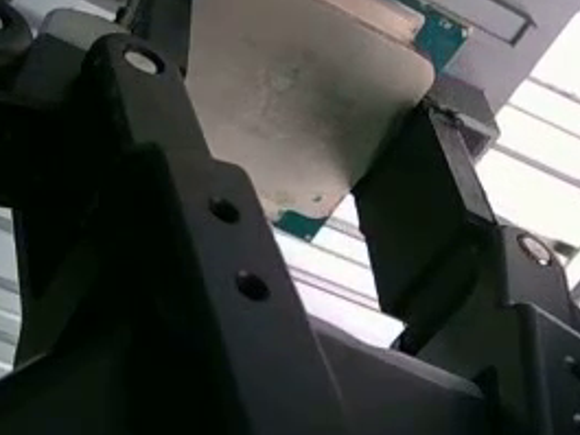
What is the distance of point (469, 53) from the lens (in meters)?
0.397

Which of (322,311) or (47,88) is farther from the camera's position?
(322,311)

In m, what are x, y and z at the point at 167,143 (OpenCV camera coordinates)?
(-0.013, -0.008, 0.093)

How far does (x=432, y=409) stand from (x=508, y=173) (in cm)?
37.3

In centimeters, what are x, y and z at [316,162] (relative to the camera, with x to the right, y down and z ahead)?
(0.5, -1.0, 15.3)

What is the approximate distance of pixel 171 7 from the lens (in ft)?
0.414

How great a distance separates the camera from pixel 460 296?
0.404 ft

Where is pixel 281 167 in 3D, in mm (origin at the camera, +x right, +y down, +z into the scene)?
(-2, -9, 154)

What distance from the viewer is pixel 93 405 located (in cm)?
7.1

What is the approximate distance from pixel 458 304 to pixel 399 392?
3.6 cm

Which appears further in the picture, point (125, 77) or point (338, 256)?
point (338, 256)

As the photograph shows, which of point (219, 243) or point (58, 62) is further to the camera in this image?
point (58, 62)

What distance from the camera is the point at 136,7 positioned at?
0.417 ft

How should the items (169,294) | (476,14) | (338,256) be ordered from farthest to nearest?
(338,256)
(476,14)
(169,294)

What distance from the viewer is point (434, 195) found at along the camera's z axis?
13.6 centimetres

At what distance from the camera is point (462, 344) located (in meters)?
0.111

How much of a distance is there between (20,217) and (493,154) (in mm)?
360

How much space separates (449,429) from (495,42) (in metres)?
0.319

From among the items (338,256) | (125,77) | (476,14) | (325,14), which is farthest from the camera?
(338,256)

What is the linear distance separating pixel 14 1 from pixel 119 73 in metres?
0.305

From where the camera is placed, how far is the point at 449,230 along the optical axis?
0.425ft

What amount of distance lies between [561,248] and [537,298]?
1.262 feet

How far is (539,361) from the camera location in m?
0.094
